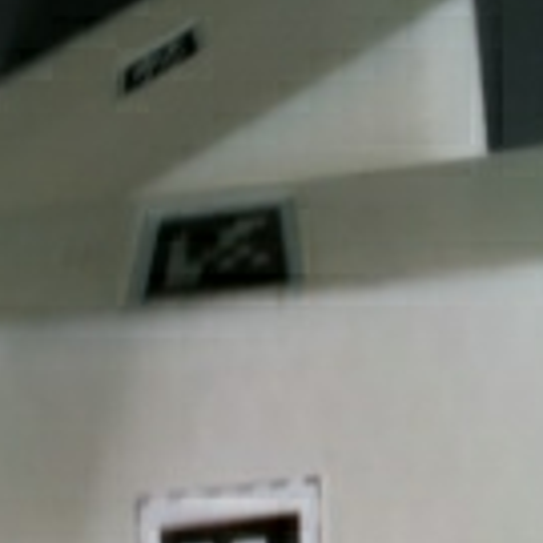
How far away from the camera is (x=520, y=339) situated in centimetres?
8.8

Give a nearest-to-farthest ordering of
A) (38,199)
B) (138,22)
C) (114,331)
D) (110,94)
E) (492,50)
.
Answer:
(114,331) → (38,199) → (110,94) → (138,22) → (492,50)

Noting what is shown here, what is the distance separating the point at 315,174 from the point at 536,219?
4.2 cm

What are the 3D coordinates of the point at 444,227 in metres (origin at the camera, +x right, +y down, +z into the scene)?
(0.026, -0.004, 0.096)

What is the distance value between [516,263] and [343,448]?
28 millimetres

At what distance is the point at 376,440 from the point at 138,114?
0.082 meters

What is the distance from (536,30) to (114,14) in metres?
0.176

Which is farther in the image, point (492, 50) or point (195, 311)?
point (492, 50)

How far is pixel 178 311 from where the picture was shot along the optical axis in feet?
0.279

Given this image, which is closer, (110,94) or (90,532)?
(90,532)

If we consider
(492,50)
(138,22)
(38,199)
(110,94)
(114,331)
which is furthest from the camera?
(492,50)

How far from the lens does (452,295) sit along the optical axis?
0.283 feet

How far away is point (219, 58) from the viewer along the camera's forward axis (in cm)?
15.6

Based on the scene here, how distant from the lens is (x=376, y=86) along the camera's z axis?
0.399 feet

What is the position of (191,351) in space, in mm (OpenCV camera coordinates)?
(-11, 6, 85)

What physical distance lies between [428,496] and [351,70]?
1.98 inches

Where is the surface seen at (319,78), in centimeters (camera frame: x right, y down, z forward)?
(0.9, -2.1, 12.2)

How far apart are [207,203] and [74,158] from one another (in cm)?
4.8

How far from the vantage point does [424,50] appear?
0.122 metres

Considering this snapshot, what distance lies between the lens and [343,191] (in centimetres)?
10.9

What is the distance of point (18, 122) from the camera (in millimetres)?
169

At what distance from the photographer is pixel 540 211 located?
0.321 feet

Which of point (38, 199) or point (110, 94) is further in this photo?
point (110, 94)
